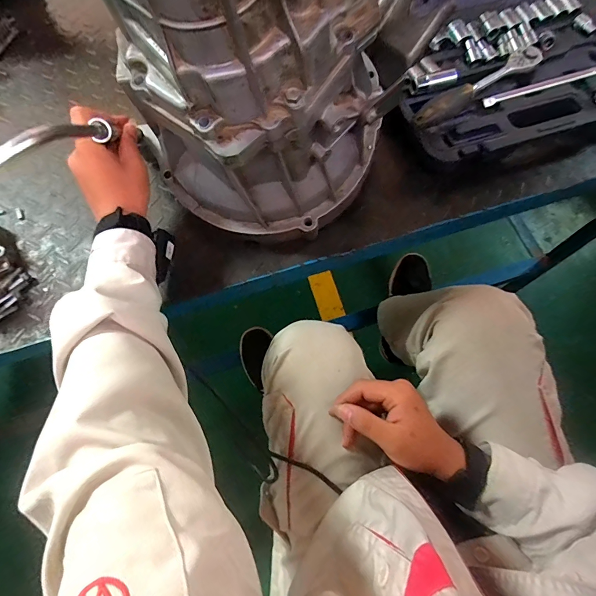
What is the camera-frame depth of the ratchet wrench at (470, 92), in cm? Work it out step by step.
Edge pixels: (415, 124), (540, 50)
True span across the view ~ 21.1 cm
Span in pixels = sqrt((540 - 415)**2 + (124 - 50)**2) = 145 px
Focal length ~ 350 px
Distance from the camera = focal length * true span / span in pixels = 350 * 21.1 / 145 = 50.9 cm
